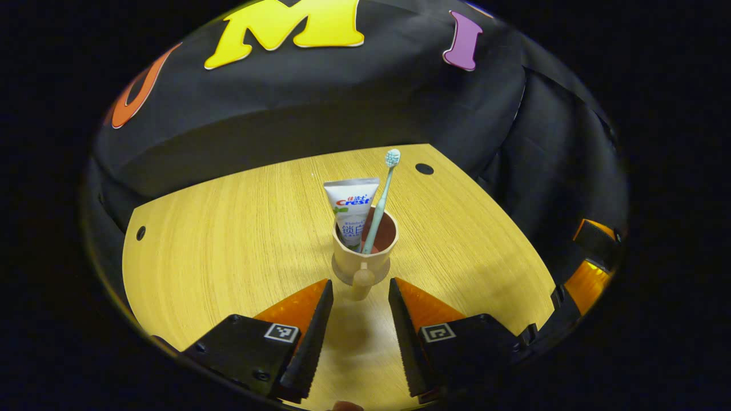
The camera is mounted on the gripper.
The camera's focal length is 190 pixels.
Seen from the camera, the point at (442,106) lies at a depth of 14.9 inches.
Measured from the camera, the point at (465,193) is 17.6 inches away.
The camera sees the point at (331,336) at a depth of 8.0 inches.
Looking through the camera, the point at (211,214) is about 12.8 inches away.
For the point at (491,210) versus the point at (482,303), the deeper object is the point at (491,210).
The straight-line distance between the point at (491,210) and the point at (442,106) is 13.6 inches.
